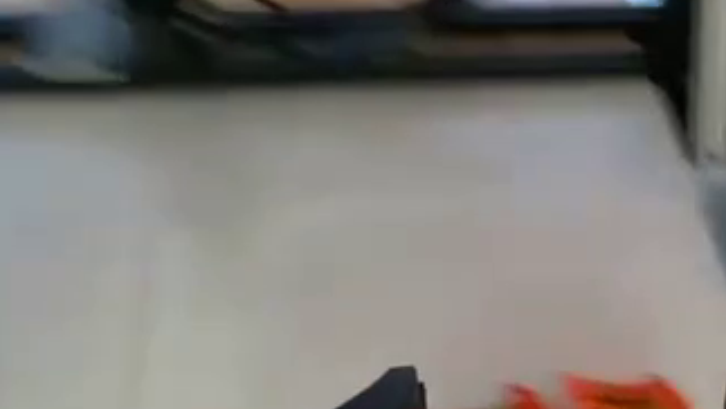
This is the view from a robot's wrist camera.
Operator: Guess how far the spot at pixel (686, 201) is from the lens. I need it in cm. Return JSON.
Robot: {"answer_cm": 46}
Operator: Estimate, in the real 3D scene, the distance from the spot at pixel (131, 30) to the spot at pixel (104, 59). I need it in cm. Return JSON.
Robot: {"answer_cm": 4}
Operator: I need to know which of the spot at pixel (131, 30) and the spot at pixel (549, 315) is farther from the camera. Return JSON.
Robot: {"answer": "spot at pixel (131, 30)"}
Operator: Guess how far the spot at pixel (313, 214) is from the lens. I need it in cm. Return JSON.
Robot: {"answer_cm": 47}
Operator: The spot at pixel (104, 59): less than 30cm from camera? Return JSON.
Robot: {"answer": false}
